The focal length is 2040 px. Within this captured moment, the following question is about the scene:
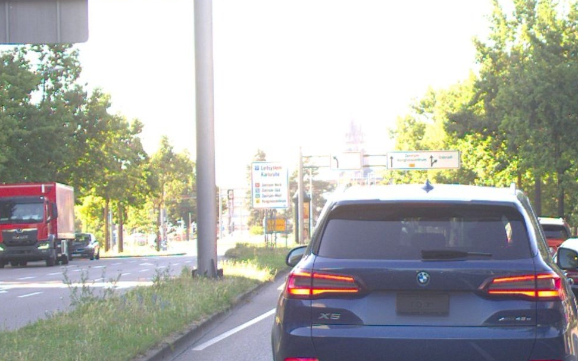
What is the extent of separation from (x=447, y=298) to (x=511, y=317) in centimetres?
39

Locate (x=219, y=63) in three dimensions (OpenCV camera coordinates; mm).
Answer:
(-1386, -2341, 41229)

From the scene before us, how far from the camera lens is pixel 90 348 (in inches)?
776

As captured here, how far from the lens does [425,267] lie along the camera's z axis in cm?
1179

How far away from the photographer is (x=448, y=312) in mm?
11790

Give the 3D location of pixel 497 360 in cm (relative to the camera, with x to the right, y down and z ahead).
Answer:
(120, 103, 1172)

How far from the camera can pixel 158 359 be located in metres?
19.4

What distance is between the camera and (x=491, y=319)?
11790 mm

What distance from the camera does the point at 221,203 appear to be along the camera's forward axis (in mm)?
41163

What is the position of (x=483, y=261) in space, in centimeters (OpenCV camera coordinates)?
(113, 47, 1187)

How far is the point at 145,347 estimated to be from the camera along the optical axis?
20161 mm

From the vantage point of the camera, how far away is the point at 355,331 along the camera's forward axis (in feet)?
39.0

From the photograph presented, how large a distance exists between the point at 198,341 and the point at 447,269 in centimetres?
1164

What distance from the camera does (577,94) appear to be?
7090 centimetres
